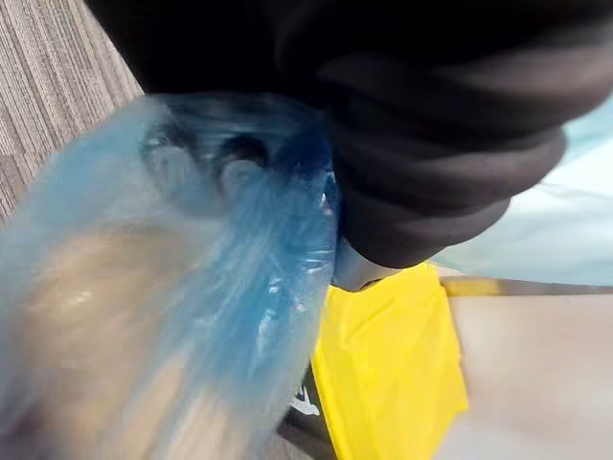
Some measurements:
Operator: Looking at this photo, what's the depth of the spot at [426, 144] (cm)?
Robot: Around 5.0 cm.
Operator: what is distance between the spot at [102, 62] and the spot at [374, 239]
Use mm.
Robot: Around 733 mm, point to point.
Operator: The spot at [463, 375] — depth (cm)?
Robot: Maybe 59.6 cm.
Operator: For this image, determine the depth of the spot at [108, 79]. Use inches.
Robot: Maybe 22.3 in.
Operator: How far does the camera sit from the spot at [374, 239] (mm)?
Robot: Somewhere near 69 mm.
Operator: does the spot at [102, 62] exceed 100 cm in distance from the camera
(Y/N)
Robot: N
